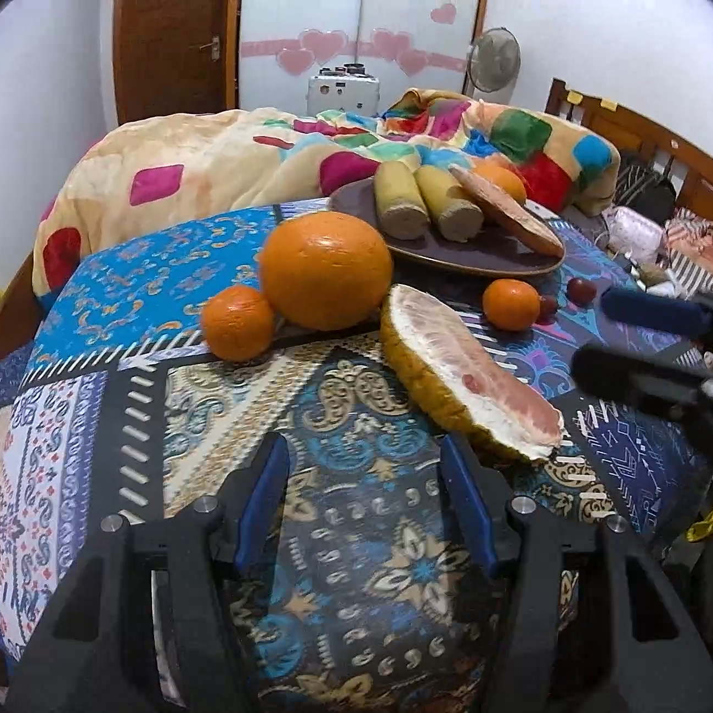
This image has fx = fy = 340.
(1) Making a collage where they overlap and the real depth order is kept, which of the patterned bedcover at pixel (372, 607) or the large orange at pixel (326, 266) goes behind?
Solution: the large orange
(2) Right or left: which direction should I push the dark round plate at pixel (491, 253) to widen its gap from the photo's centre line?
Solution: right
